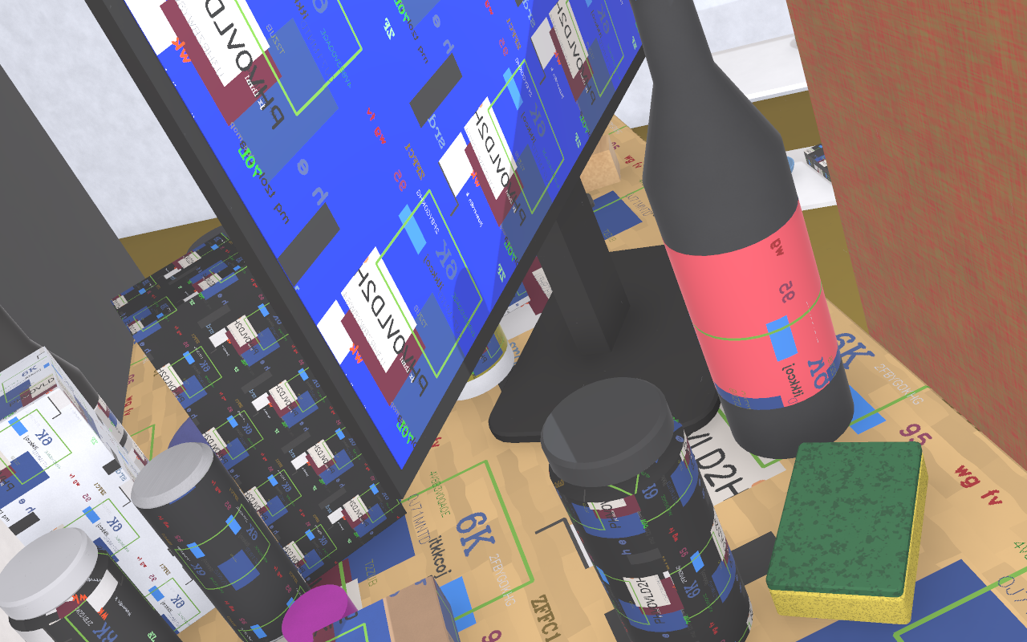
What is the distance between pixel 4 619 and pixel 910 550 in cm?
86.6

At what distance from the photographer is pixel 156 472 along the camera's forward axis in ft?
2.04

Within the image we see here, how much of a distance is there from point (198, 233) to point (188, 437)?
3.26 meters

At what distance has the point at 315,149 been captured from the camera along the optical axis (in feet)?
1.57

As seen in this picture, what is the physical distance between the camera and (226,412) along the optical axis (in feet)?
2.08

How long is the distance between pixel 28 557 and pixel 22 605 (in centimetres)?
4.0

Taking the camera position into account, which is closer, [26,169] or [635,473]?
[635,473]

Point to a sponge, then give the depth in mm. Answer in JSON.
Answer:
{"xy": [850, 532], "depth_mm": 534}

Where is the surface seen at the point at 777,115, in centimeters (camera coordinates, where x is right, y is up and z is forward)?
(74.6, 57.8, 298.6)

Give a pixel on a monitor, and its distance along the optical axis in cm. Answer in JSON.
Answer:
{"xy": [419, 197], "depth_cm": 54.8}

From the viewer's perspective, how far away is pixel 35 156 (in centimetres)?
239.1

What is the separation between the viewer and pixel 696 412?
0.68m

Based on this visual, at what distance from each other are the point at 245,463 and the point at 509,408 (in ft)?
0.64

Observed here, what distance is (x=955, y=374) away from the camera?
1.26m

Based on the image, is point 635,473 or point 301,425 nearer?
point 635,473

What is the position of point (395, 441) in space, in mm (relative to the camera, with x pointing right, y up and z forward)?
(-57, -58, 511)

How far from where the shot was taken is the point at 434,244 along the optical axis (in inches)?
21.89

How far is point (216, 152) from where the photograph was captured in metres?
0.42

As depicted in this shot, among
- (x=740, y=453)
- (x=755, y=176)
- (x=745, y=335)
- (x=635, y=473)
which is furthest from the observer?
(x=740, y=453)
